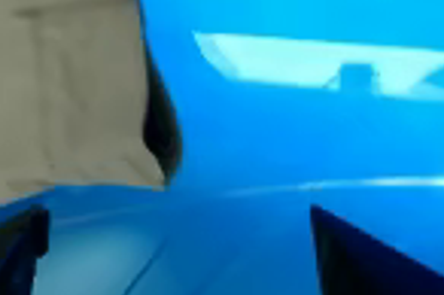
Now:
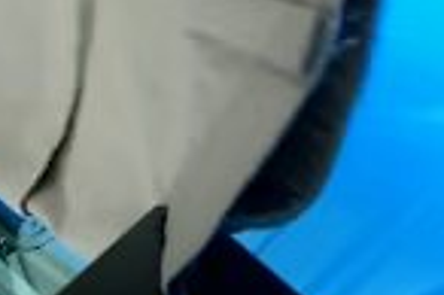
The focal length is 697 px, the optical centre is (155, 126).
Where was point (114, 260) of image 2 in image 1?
on the gripper
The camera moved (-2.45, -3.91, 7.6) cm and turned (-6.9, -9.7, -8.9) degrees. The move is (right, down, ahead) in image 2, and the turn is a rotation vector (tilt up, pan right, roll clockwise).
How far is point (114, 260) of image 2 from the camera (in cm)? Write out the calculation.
Same point in image 1: it moves with the camera, so can't triangulate
Depth by eye ≈ 13.1 cm
